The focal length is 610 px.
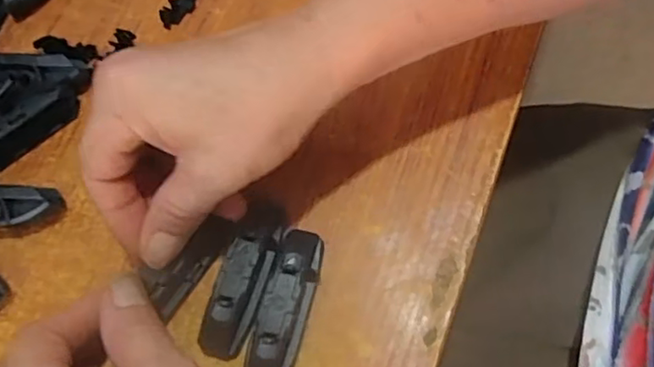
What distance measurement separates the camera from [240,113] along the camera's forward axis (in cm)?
23.8

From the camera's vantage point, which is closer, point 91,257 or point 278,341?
point 278,341

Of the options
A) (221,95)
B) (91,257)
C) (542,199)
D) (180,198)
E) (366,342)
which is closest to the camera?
(221,95)

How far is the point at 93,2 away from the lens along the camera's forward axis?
1.214ft

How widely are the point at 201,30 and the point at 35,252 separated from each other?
0.147 metres

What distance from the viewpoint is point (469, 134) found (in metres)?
0.314

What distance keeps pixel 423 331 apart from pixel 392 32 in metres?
0.138

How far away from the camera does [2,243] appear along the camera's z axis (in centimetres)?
32.4

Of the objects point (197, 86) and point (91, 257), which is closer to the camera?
point (197, 86)

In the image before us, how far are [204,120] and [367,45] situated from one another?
70 mm

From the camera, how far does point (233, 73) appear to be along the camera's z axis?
0.235 metres

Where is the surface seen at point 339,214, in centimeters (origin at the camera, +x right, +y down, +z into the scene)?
(0.7, 1.5, 31.0)

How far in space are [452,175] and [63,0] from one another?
253 millimetres

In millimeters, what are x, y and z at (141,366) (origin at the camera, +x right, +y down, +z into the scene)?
(-68, 68, 238)

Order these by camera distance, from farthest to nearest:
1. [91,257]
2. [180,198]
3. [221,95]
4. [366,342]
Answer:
[91,257], [366,342], [180,198], [221,95]

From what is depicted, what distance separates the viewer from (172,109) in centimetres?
24.0

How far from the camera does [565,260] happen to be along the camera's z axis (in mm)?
402

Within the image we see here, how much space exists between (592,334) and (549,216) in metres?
0.083

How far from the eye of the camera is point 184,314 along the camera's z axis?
301 millimetres

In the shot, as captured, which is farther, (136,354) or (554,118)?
(554,118)

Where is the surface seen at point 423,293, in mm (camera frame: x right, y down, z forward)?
(46, 52, 292)

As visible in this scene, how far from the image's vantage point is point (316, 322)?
29.2 centimetres

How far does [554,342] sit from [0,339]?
0.314 meters
